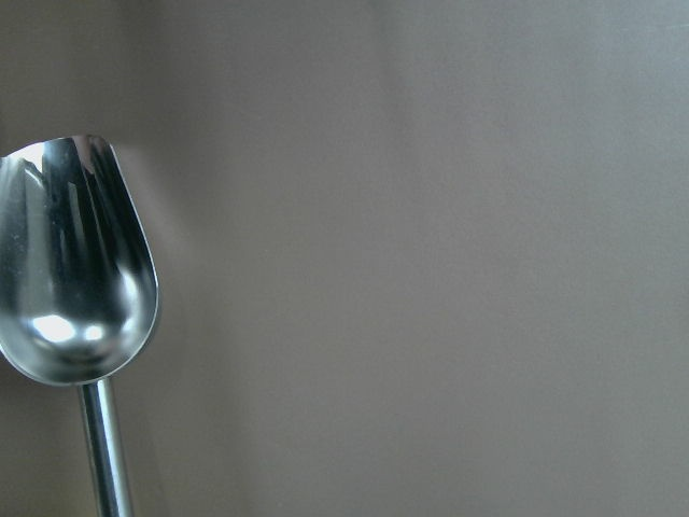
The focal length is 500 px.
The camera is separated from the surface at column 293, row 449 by 34.2 centimetres.
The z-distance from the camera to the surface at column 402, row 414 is 34.3 centimetres.
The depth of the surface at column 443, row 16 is 31.1 centimetres.
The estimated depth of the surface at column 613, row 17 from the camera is 31.6 centimetres.
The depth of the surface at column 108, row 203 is 30.2 centimetres.
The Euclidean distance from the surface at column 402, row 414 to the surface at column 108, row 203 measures 23.5 centimetres.
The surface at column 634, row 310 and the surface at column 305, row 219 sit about 23.4 centimetres from each other.
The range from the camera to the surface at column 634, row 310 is 34.2 centimetres.
